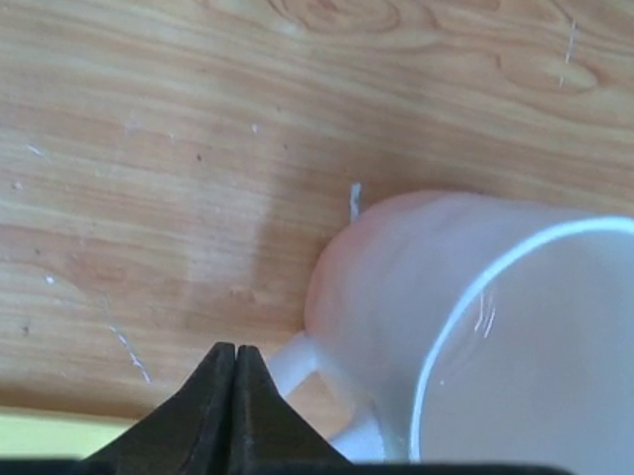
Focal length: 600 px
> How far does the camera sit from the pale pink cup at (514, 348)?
The depth of the pale pink cup at (514, 348) is 220 mm.
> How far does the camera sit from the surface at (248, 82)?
The depth of the surface at (248, 82) is 195 mm.
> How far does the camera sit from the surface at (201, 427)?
The depth of the surface at (201, 427) is 89 mm.
